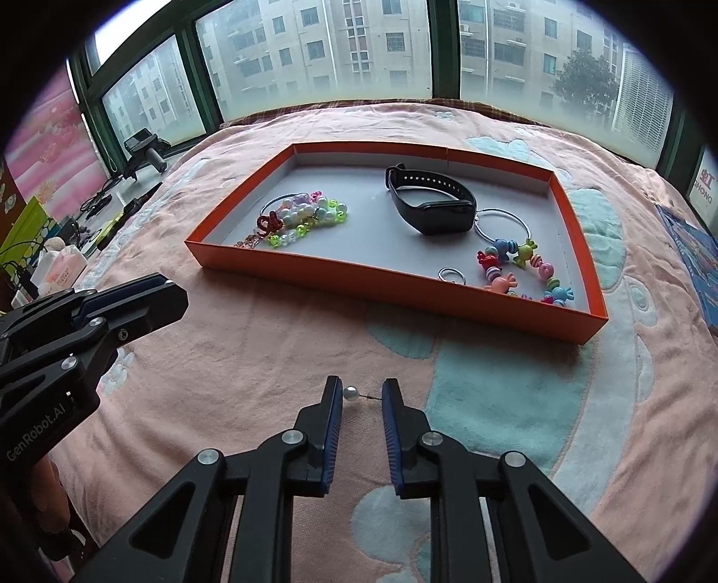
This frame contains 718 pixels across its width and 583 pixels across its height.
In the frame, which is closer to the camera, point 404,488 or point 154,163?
point 404,488

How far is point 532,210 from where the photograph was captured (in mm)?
207

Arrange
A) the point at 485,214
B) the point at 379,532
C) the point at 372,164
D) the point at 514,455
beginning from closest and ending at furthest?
the point at 514,455, the point at 379,532, the point at 485,214, the point at 372,164

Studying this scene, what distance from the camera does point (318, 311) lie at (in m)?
0.166

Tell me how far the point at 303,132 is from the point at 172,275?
34.0 cm

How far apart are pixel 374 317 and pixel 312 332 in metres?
0.037

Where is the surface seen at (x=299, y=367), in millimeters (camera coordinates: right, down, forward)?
(-33, 31, 145)

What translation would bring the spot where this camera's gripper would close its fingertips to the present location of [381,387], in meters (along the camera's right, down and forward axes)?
(0.009, 0.002, 0.005)

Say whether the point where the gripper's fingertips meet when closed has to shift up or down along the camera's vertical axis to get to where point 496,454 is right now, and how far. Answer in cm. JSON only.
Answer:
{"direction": "down", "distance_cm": 3.1}

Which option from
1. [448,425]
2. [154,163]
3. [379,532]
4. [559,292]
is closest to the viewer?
[379,532]

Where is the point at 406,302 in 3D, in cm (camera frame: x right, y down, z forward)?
(2.6, -0.4, 15.6)

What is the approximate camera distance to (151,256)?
0.784 ft

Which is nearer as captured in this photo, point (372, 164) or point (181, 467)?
point (181, 467)

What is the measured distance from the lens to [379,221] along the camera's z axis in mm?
213

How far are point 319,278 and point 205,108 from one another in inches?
29.02

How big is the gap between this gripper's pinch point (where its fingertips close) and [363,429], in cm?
2.1

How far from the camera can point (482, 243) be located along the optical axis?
187mm

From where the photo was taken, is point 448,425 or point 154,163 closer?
point 448,425

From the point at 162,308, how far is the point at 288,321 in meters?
0.078

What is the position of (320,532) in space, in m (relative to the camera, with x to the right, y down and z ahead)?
(-0.018, 0.099, 0.093)

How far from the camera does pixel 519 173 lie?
221 mm

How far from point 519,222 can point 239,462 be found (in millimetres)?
247

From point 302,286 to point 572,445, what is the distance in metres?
0.188

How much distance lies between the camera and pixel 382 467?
11.0 centimetres

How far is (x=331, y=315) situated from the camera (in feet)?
0.538

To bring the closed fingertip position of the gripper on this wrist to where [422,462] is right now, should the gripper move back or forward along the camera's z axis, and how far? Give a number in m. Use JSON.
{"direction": "back", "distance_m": 0.056}

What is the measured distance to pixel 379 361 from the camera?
143 mm
